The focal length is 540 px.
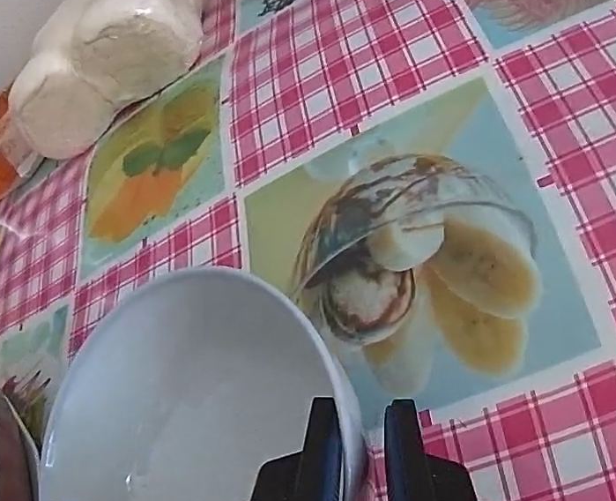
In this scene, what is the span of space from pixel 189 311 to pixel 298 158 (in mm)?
98

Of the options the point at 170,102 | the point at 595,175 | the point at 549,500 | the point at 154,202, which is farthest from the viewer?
the point at 170,102

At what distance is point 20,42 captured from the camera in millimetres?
501

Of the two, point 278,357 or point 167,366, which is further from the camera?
point 167,366

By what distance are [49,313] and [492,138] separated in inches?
10.40

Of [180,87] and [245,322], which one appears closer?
[245,322]

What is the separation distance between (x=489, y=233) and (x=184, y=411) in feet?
0.38

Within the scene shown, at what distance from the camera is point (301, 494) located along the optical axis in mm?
86

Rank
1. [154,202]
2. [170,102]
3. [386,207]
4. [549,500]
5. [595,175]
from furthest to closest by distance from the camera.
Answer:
[170,102], [154,202], [386,207], [595,175], [549,500]

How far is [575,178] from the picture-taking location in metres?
0.16

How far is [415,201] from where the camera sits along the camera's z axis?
0.625 feet

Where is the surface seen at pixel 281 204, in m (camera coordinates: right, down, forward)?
(-0.011, -0.019, 0.227)

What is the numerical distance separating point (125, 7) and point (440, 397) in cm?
27.2

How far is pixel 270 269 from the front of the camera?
215 millimetres

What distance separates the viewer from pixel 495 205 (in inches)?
6.74

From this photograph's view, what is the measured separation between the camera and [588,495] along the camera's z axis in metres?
0.12

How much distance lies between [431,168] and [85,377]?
0.469 feet

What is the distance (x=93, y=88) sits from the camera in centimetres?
32.4

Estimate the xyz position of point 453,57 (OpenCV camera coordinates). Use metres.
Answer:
(0.059, -0.080, 0.209)

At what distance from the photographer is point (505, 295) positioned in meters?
0.16

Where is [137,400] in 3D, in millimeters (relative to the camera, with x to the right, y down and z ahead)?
(-58, 50, 173)

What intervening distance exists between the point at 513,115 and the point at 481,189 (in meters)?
0.03

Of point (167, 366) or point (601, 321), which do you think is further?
point (167, 366)
